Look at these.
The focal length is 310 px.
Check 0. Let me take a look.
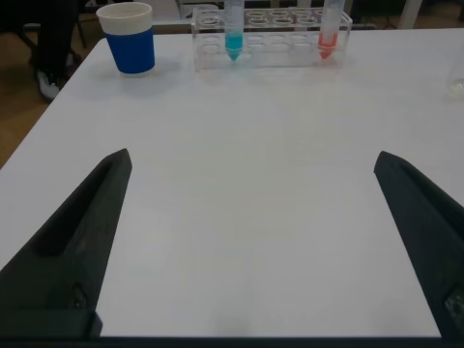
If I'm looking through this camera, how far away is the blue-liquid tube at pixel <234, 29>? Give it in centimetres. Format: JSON {"estimate_cm": 46.0}
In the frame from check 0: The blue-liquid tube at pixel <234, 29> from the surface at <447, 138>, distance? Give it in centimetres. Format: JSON {"estimate_cm": 31.7}
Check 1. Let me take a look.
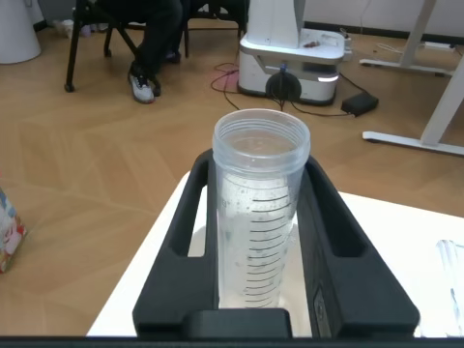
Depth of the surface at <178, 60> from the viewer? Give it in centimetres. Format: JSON {"estimate_cm": 224.0}
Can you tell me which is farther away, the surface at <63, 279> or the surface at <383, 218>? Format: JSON {"estimate": "surface at <63, 279>"}
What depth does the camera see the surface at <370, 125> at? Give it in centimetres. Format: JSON {"estimate_cm": 166.5}
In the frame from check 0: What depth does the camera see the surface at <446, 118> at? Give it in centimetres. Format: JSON {"estimate_cm": 39.8}
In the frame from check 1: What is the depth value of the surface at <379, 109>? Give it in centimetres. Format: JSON {"estimate_cm": 178.5}
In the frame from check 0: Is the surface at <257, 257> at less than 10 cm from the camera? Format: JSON {"estimate": false}
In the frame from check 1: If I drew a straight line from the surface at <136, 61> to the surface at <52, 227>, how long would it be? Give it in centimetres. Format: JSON {"estimate_cm": 102.0}
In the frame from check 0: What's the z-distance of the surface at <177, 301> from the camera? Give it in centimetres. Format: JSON {"estimate_cm": 22.8}
